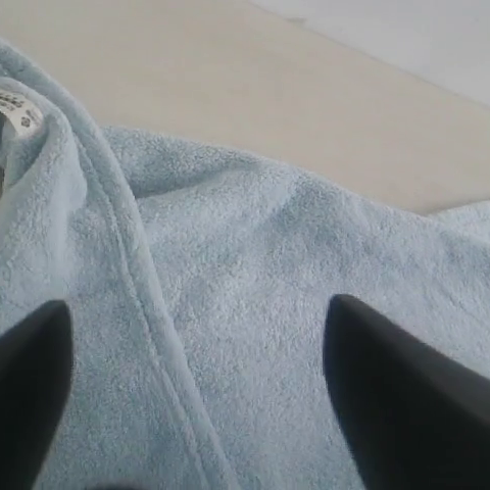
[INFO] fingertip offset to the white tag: 4.2 inches left, 1.1 inches up, 7.8 inches forward
